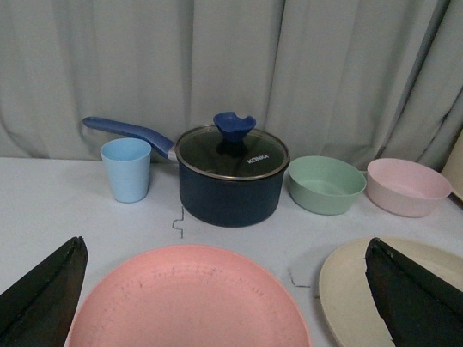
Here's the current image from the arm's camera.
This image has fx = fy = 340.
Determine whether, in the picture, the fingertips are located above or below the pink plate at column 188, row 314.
In the picture, the fingertips are above the pink plate at column 188, row 314.
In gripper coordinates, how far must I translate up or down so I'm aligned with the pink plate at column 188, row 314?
You'd move 256 millimeters down.
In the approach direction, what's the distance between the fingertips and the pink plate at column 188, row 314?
166 millimeters in the pointing direction.
